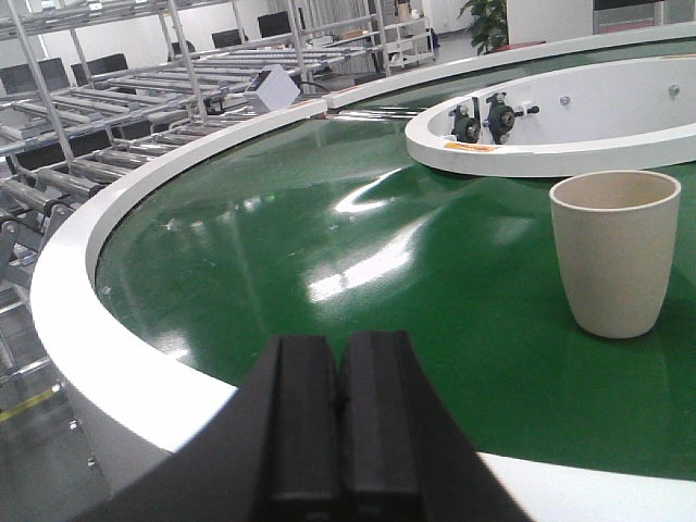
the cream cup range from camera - 33.9 centimeters
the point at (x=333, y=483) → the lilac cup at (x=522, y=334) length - Not in the image
